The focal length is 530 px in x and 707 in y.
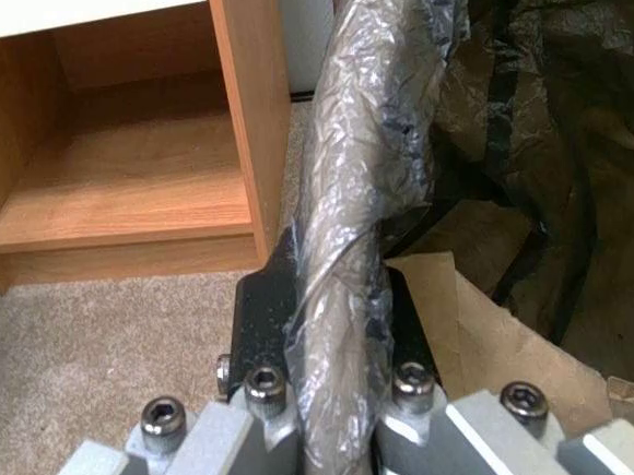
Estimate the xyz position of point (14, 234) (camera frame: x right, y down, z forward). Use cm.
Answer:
(-37.8, -0.3, 63.7)

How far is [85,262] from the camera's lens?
652 mm

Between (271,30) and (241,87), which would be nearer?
(241,87)

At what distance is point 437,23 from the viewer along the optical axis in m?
0.12

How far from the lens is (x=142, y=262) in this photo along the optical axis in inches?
25.49

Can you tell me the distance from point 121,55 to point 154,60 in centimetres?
5.2

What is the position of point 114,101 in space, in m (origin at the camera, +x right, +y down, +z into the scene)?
(-0.314, -0.159, 0.800)

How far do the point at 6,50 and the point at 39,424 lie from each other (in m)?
0.39

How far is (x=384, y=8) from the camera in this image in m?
0.11

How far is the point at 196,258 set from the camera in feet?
2.11

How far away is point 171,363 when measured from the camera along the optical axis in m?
0.58

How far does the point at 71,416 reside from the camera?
550 millimetres

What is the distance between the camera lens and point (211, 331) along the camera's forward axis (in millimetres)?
598

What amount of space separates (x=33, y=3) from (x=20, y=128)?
292 millimetres

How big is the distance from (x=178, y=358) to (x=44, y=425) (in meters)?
0.15

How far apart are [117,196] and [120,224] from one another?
0.150 feet

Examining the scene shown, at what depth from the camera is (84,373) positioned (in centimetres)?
58.1

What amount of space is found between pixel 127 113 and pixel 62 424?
366mm

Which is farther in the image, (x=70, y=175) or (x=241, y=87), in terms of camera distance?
(x=70, y=175)

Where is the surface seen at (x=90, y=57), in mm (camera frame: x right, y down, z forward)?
(-360, -214, 814)
